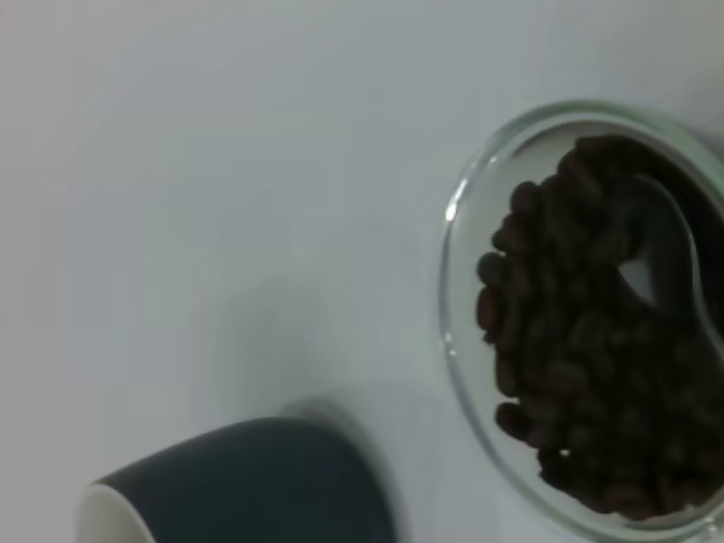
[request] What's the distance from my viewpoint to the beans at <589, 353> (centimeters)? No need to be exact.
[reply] 22
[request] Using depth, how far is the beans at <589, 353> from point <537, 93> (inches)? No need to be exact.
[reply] 4
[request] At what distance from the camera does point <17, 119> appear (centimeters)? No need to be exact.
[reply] 58
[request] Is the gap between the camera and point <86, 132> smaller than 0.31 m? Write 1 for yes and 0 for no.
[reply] 0
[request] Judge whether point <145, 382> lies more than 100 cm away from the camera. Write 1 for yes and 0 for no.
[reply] 0
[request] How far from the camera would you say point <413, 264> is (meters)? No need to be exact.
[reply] 0.36
